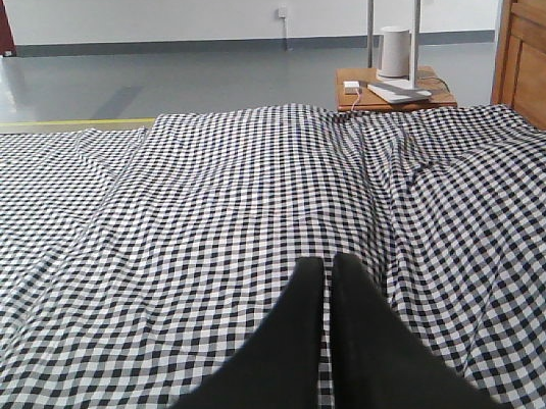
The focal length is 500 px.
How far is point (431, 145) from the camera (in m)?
1.25
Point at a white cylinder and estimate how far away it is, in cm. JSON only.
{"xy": [395, 37], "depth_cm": 183.9}
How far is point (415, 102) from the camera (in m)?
1.68
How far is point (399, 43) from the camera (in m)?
1.85
